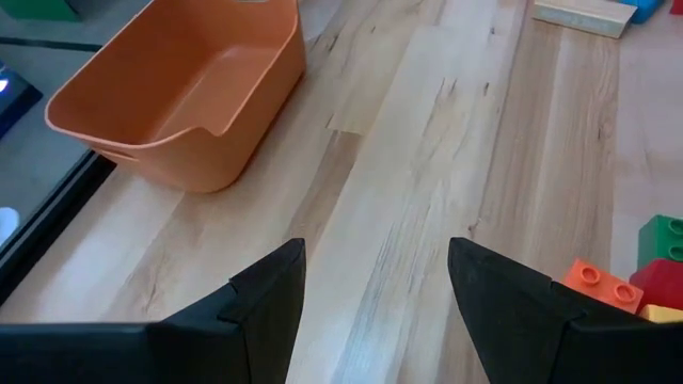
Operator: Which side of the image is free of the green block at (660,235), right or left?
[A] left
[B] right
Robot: [A]
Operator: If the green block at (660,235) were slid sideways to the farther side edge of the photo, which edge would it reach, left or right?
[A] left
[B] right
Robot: [A]
